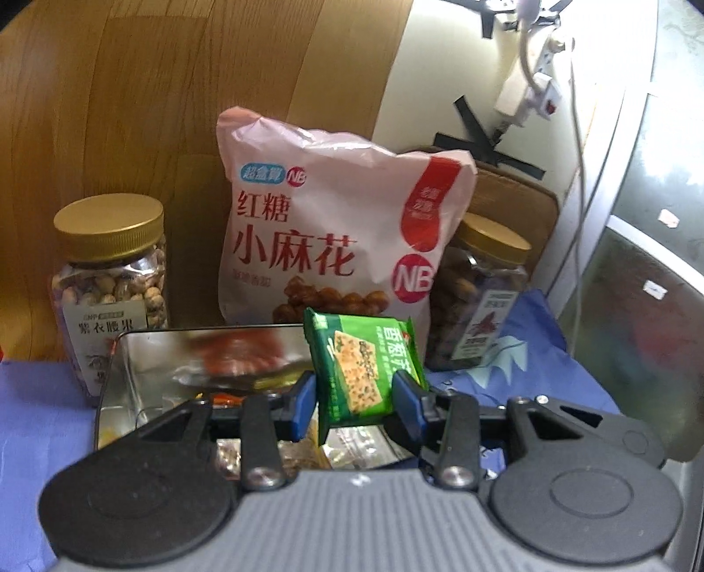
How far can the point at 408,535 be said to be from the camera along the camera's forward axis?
1.69 inches

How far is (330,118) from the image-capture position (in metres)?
0.26

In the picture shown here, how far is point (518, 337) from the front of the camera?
0.45 m

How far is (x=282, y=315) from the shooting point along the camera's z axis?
26.3 cm

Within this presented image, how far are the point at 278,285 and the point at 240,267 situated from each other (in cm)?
3.5

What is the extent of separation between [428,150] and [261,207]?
0.20 meters

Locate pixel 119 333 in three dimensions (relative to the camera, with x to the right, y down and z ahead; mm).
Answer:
(-166, 22, 181)

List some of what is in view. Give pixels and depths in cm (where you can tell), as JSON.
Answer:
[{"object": "open dark tin box", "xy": [131, 352], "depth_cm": 18.3}, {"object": "blue cloth", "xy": [34, 417]}, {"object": "green cracker packet", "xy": [359, 367], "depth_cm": 15.4}, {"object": "gold-lidded nut jar", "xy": [110, 273], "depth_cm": 16.9}, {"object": "pink snack bag", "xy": [334, 237], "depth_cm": 24.7}]

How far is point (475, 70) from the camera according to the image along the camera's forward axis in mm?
289

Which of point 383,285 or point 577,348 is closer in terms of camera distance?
point 383,285

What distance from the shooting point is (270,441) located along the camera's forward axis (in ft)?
0.23

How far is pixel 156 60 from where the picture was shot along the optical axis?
164 millimetres

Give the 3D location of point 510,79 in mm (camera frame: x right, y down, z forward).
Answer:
(173, -256, 285)

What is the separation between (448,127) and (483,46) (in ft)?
0.39

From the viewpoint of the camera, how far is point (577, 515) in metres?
0.04

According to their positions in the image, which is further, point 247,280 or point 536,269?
point 536,269

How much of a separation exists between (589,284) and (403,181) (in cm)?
43.7

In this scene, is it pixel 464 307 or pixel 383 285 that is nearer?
pixel 383 285
